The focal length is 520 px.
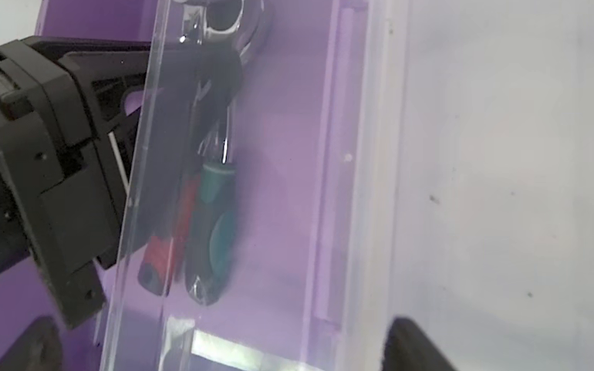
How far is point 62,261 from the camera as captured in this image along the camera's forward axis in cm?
15.0

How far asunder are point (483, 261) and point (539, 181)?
36 mm

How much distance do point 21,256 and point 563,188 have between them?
19.7 centimetres

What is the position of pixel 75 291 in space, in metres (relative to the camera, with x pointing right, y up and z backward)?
(-0.067, -0.029, -0.156)

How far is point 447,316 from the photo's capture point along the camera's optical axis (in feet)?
0.764

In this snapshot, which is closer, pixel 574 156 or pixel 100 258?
pixel 100 258

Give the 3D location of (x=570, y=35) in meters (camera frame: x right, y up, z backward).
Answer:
(0.107, 0.058, -0.217)

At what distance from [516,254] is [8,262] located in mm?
185

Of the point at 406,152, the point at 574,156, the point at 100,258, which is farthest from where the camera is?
the point at 406,152

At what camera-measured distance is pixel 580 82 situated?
0.709 ft

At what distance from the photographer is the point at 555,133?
0.720 feet

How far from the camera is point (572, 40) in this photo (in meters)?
0.217

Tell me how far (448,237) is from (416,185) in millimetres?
22

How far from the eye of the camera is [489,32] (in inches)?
8.94

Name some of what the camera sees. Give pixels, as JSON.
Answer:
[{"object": "clear lid", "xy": [539, 21]}]

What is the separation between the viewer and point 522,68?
8.78 inches

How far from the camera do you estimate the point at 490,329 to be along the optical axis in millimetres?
227
